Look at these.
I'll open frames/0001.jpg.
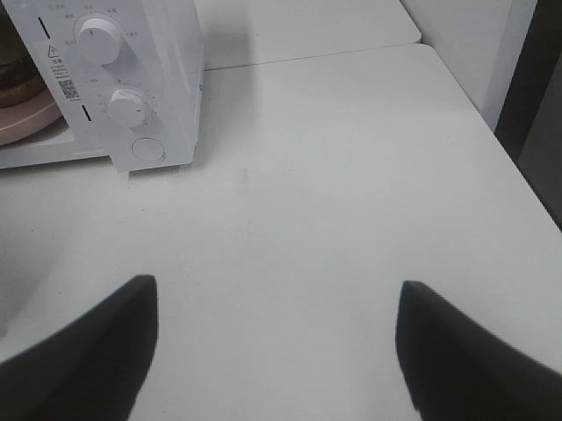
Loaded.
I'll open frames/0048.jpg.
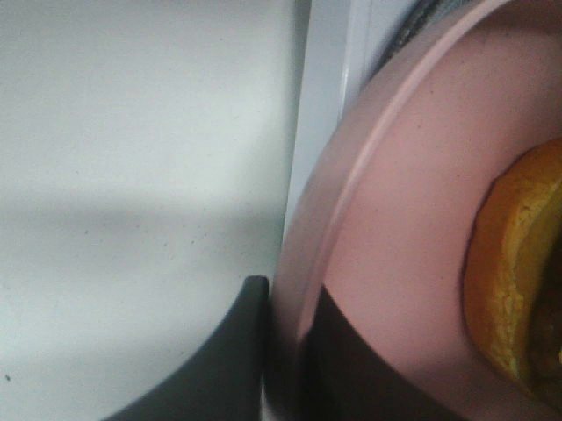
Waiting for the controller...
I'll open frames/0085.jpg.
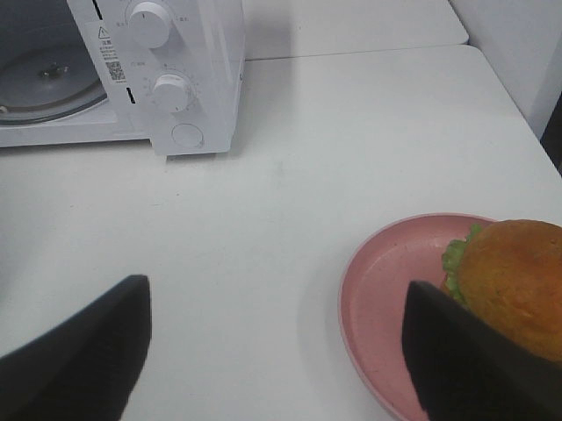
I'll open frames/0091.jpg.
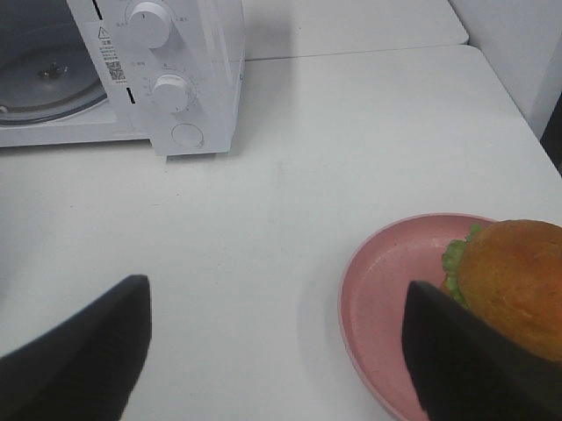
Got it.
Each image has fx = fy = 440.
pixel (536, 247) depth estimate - 286 mm.
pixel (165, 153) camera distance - 519 mm.
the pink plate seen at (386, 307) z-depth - 378 mm.
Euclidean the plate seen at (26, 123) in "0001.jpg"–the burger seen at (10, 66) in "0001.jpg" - 94 mm.
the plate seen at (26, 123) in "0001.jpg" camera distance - 516 mm.
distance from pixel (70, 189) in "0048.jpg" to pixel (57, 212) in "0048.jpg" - 9 mm.
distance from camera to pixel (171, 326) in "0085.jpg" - 391 mm.
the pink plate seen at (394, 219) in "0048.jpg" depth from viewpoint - 144 mm.
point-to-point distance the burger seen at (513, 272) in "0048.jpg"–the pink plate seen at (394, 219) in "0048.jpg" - 44 mm.
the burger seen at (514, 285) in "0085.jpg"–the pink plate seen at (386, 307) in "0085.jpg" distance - 116 mm.
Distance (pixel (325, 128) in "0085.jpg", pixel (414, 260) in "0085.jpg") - 219 mm.
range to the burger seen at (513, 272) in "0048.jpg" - 149 mm.
